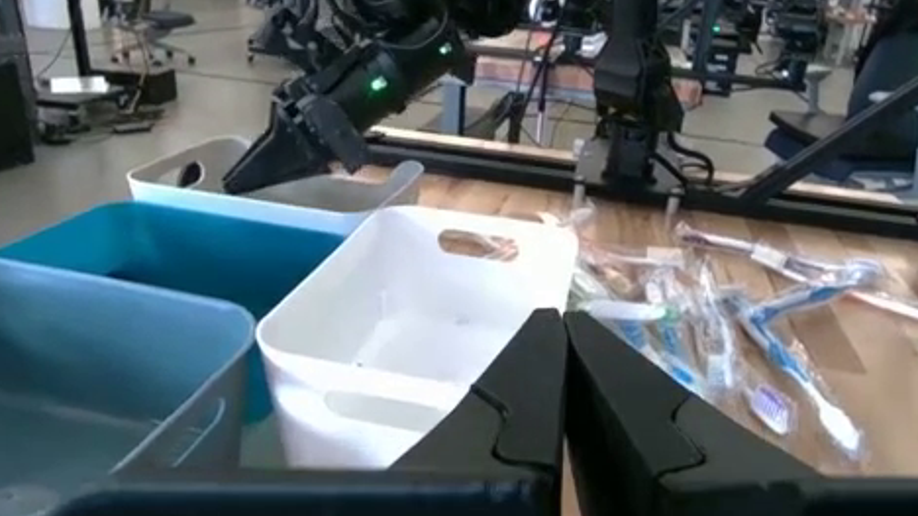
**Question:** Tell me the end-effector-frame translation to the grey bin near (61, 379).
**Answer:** Left by 25.1 cm / down by 13.2 cm / forward by 19.8 cm

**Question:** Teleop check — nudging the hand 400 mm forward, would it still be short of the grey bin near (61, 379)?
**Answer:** No

